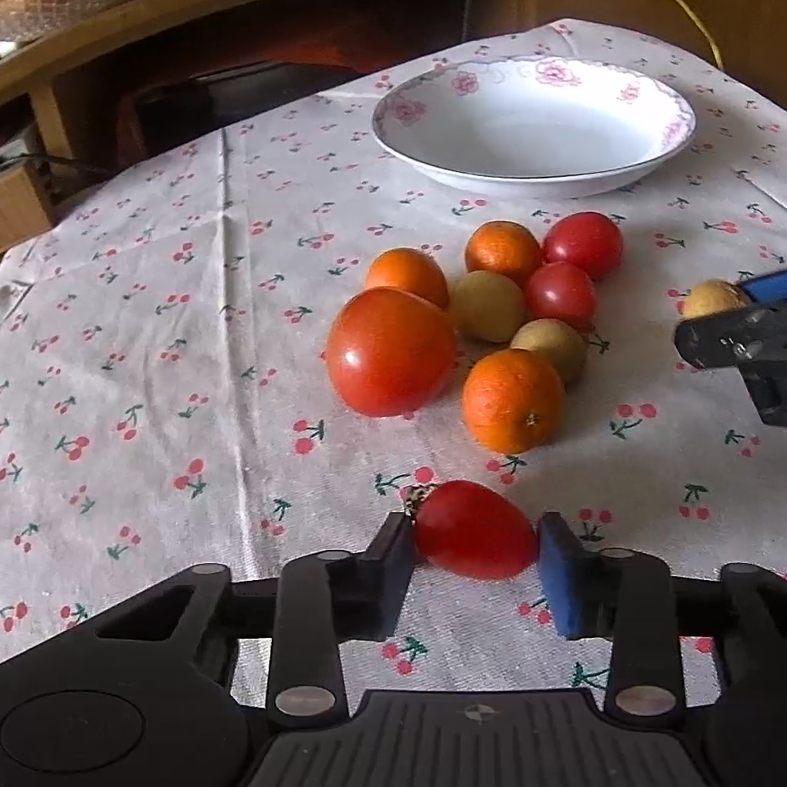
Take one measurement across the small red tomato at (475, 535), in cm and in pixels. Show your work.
True size ≈ 2.4 cm
Edges: (458, 575), (494, 491)
Apparent size = √((494 - 458)² + (575 - 491)²) = 91 px
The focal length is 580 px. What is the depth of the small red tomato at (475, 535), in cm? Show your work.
Distance from the camera = focal length · true size / apparent size = 580 · 2.4 / 91 = 15.3 cm
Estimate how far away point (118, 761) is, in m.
0.04
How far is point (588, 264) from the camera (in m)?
0.23
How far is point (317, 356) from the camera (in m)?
0.22
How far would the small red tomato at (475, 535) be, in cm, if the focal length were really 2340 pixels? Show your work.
Distance from the camera = focal length · true size / apparent size = 2340 · 2.4 / 91 = 61.7 cm
